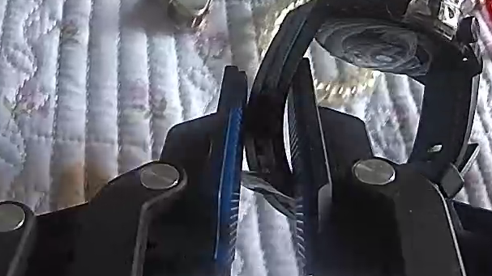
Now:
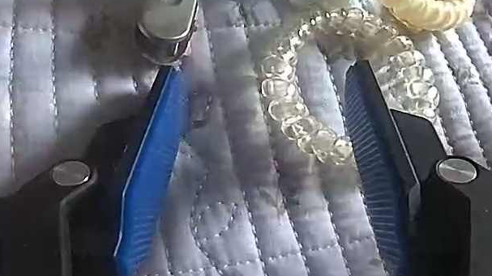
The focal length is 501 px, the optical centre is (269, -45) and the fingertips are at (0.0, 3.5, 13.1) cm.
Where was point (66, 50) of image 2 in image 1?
[130, 6]
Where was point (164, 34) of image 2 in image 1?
[188, 10]
